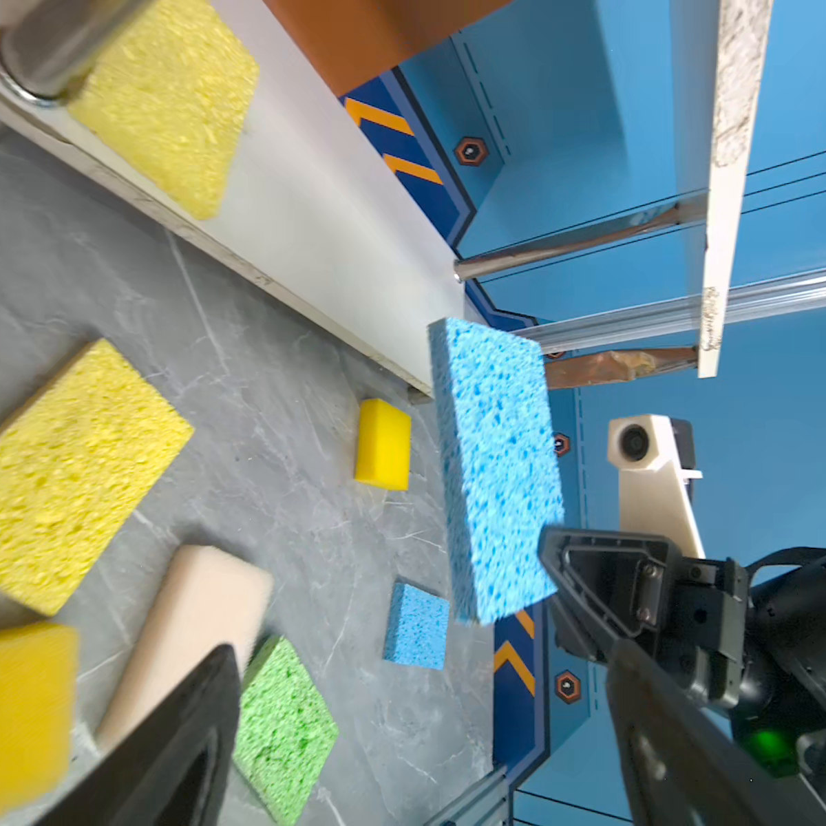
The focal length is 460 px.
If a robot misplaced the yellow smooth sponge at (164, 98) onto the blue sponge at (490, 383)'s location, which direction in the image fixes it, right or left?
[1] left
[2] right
1
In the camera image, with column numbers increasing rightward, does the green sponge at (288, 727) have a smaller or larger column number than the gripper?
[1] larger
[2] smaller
2
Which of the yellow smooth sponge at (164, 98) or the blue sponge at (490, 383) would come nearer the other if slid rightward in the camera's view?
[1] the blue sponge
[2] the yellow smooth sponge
2
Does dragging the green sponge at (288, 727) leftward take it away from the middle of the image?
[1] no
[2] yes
2
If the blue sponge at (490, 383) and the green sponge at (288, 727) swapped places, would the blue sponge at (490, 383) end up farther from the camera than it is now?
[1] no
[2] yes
2
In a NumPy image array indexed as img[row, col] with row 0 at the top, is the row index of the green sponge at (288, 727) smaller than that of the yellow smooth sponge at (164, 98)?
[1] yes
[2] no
2
